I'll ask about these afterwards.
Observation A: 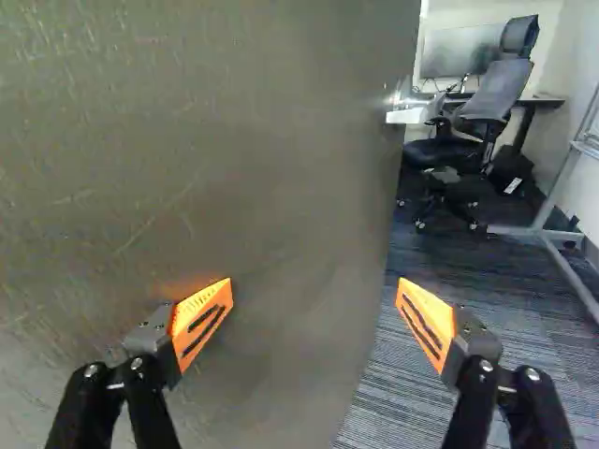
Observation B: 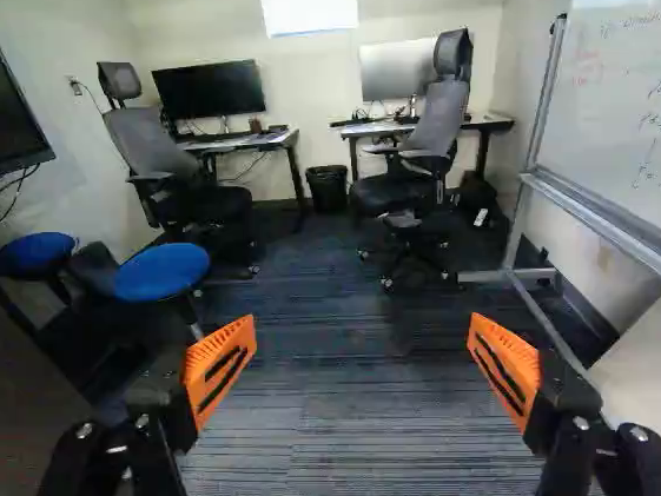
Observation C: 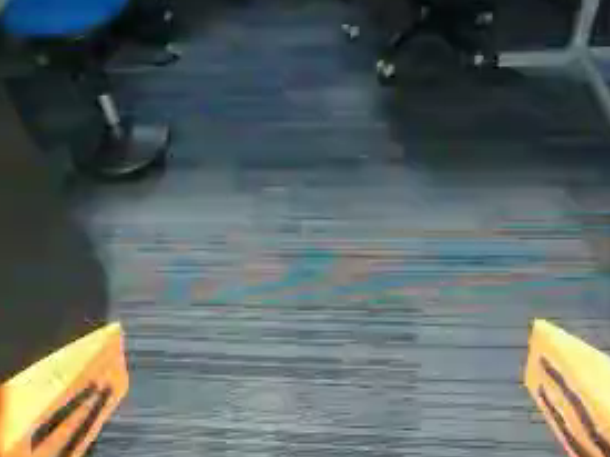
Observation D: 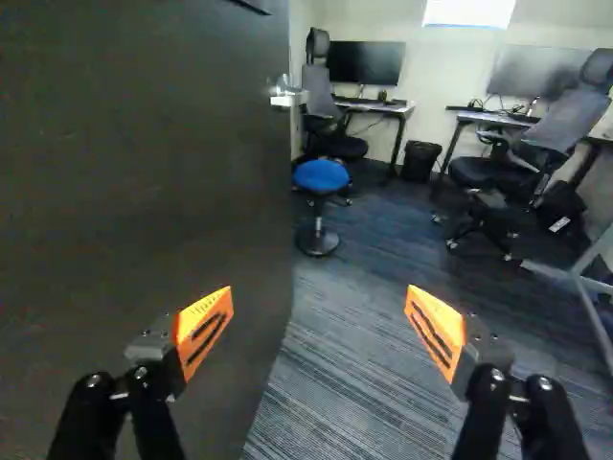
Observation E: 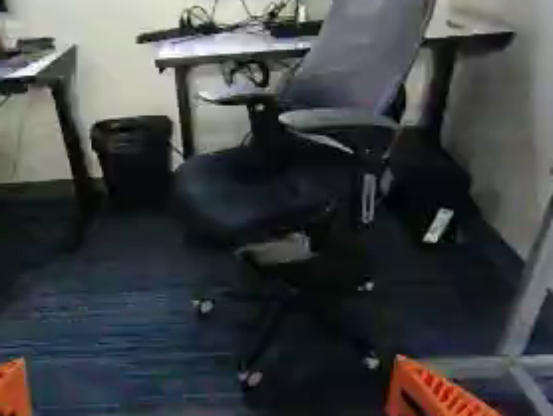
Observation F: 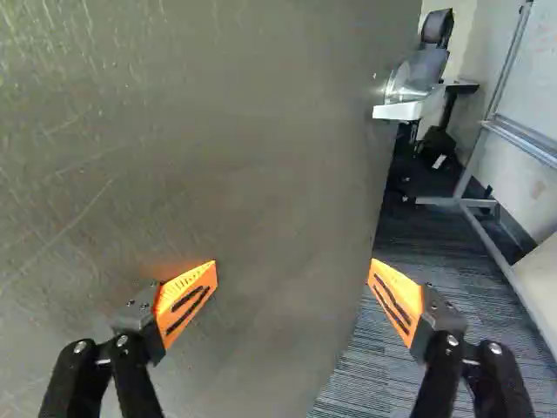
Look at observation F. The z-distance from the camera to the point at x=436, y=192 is 181 cm.
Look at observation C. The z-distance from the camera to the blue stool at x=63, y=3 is 139 cm.
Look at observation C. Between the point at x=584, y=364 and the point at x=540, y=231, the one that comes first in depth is the point at x=584, y=364.
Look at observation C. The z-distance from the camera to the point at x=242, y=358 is 122 cm.
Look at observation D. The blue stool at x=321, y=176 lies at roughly 129 cm from the camera.
